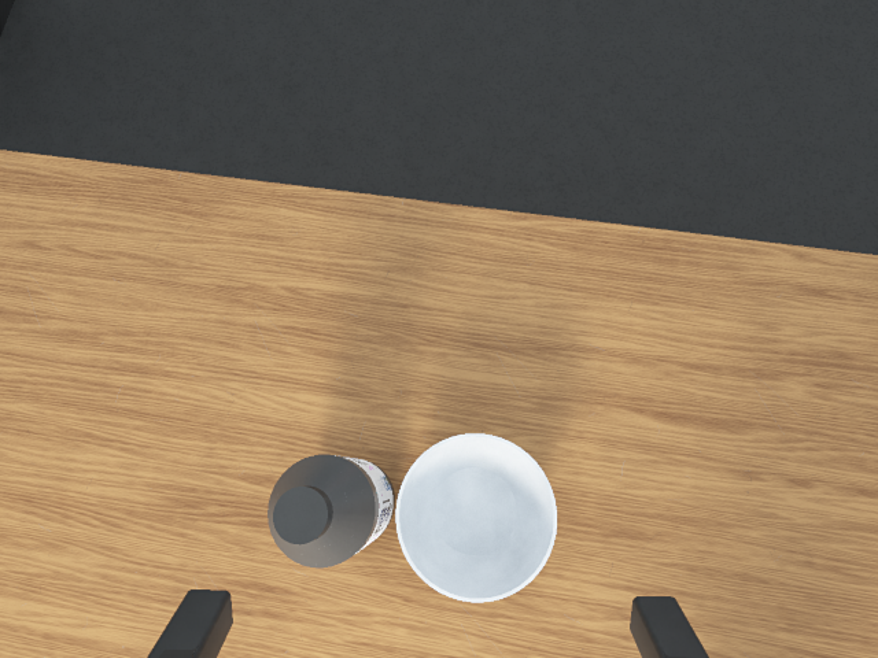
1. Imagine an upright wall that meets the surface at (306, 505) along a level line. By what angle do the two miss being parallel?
90°
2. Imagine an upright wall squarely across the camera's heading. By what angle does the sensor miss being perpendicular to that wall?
14°
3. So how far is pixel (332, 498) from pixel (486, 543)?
166 mm
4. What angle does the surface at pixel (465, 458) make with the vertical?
33°
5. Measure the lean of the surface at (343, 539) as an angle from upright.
34°
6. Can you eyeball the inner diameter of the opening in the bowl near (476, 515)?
109 mm
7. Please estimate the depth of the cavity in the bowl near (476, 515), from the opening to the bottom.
49 mm
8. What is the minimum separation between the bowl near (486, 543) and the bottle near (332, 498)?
7 mm
